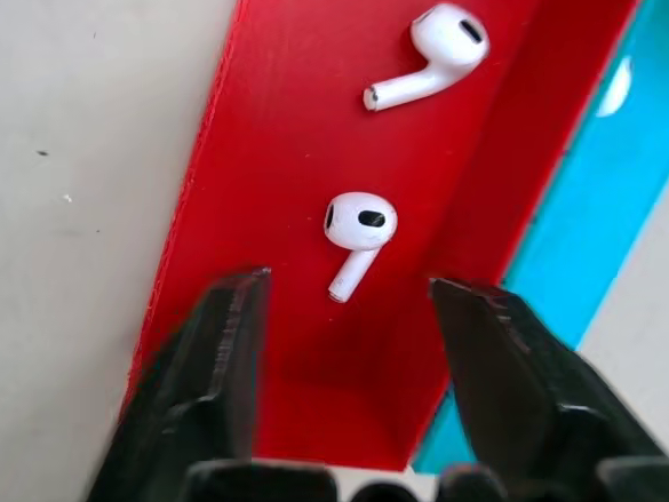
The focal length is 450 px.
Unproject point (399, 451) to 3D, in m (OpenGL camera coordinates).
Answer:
(0.017, -0.053, -0.119)

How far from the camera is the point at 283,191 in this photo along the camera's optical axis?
11.4cm

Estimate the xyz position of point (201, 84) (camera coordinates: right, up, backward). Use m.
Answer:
(-0.030, 0.038, -0.102)

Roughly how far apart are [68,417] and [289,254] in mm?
74

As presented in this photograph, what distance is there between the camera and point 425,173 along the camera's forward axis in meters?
0.124

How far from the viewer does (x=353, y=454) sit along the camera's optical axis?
114 millimetres

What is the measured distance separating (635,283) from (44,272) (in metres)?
0.184

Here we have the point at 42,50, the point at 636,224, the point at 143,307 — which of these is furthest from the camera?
the point at 636,224

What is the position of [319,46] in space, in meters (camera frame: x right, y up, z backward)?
(-0.004, 0.048, -0.106)

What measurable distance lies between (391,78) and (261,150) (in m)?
0.037

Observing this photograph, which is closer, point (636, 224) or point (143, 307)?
point (143, 307)

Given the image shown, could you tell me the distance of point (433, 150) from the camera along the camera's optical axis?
0.403ft

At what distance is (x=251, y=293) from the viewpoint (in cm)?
9.1

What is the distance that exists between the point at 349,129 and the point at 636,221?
0.103 metres

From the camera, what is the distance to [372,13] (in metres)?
0.107

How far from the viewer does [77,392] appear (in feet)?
0.379

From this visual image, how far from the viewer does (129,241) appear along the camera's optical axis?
0.353 ft

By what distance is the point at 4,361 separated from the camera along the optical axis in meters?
0.108

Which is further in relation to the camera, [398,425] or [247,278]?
[398,425]

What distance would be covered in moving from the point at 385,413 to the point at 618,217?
0.317 feet

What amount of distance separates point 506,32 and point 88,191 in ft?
0.364

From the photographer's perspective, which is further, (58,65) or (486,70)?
(486,70)

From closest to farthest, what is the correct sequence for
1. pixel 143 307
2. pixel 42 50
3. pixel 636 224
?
pixel 42 50
pixel 143 307
pixel 636 224
